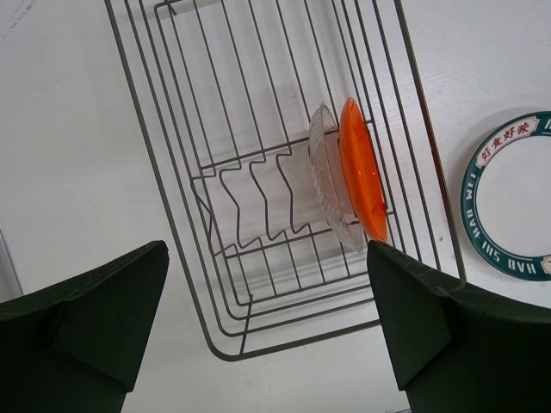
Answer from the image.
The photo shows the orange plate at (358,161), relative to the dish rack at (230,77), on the right.
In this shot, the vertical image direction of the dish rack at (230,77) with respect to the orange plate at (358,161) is up.
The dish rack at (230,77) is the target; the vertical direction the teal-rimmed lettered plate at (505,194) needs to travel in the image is up.
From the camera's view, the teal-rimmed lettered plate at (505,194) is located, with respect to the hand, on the right.
